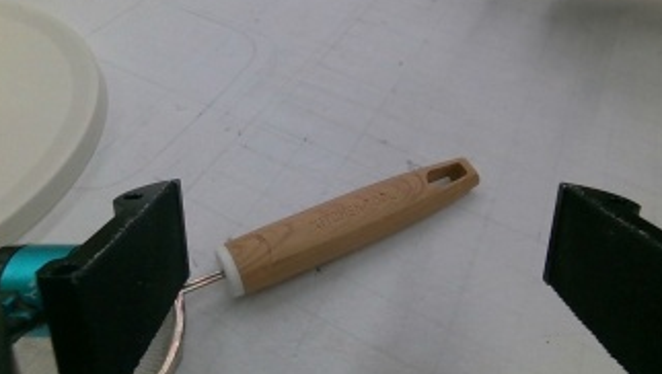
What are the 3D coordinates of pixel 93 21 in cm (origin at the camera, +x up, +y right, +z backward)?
(10.4, -14.9, -27.5)

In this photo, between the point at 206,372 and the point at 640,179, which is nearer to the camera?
the point at 206,372

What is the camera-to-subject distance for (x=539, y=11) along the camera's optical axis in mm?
333

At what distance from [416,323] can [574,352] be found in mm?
61

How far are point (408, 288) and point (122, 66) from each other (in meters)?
0.198

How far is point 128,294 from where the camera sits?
77 millimetres

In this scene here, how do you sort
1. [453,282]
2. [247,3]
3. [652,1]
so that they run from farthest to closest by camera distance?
[652,1], [247,3], [453,282]

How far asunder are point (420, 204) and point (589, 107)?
14.7cm

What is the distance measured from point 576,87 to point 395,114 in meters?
0.123

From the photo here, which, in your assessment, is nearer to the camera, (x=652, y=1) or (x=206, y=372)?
(x=206, y=372)

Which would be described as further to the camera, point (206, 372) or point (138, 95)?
point (138, 95)

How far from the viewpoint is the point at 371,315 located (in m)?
0.172

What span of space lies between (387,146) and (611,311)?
0.156 metres

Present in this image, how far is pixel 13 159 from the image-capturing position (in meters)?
0.190

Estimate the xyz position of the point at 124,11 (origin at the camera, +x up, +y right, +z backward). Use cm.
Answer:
(11.4, -13.4, -28.4)

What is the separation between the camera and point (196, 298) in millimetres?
169

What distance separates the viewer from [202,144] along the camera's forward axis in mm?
218

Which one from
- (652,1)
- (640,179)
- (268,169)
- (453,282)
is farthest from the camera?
(652,1)

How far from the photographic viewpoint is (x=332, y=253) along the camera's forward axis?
0.572 feet

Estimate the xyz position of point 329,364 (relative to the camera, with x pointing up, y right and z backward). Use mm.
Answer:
(-63, 0, -159)

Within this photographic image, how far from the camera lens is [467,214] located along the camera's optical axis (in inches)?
8.15

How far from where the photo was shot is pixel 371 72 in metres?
0.267

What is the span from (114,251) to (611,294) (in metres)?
0.087
